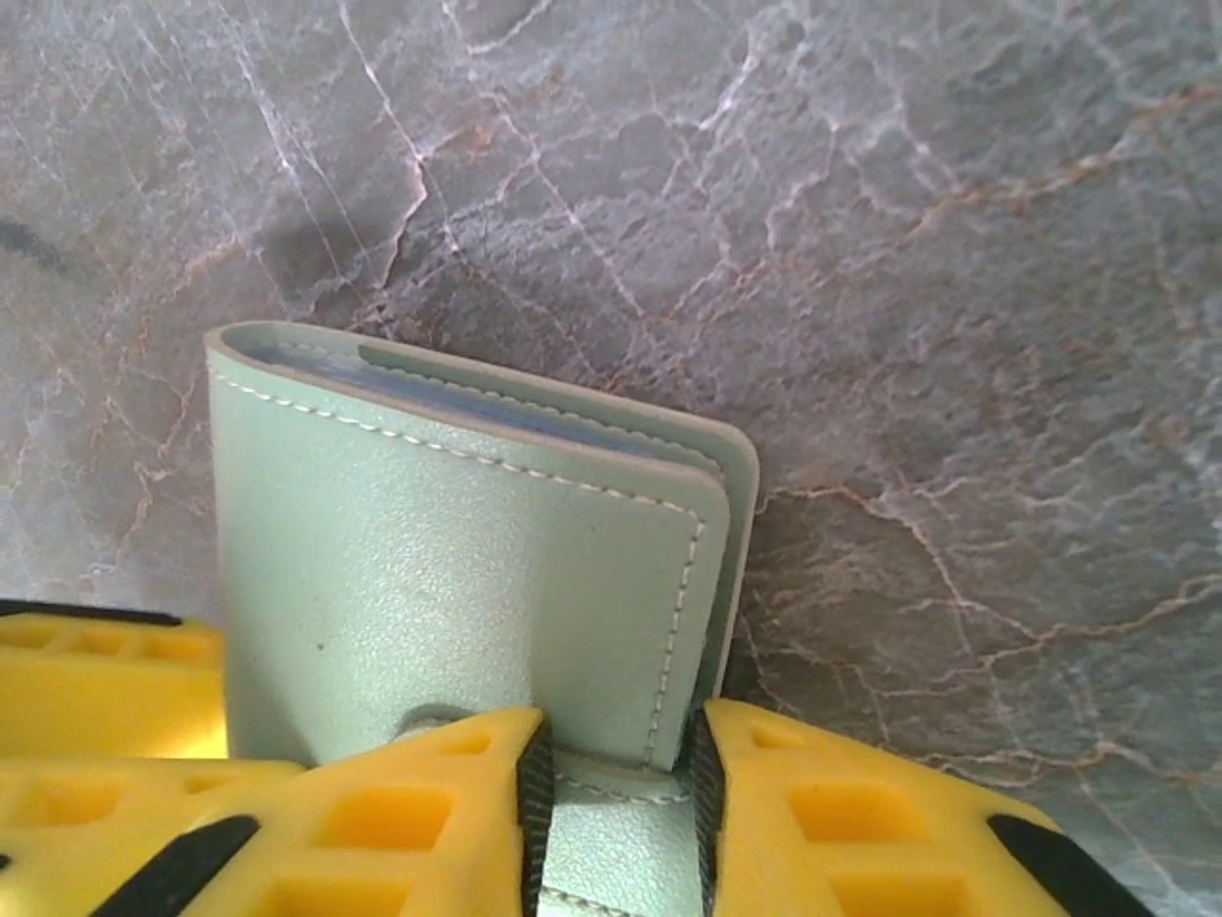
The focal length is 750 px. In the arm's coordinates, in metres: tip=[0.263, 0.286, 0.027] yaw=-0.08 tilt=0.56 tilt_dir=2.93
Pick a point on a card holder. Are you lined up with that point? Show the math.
Card holder: pixel (459, 574)
Going straight down, the gripper lands at: (621, 733)
Error right in the picture: about -0.016 m
Error up in the picture: about 0.023 m
Picture right, in the arm's axes = (cos(yaw), sin(yaw)) = (cos(-0.08), sin(-0.08)) = (0.997, -0.080)
Picture up, in the arm's axes = (-sin(yaw), cos(yaw)) = (0.080, 0.997)
Move = error right * picture right + error up * picture up = -0.016 * (0.997, -0.080) + 0.023 * (0.080, 0.997) = (-0.014, 0.024) m
Goal = tip + move = (0.263, 0.286) + (-0.014, 0.024) = (0.249, 0.310) m
Length of the move = sqrt((-0.014)^2 + 0.024^2) = 0.028 m
Lined up (within 0.02 m)? 0.028 >= 0.02, so no
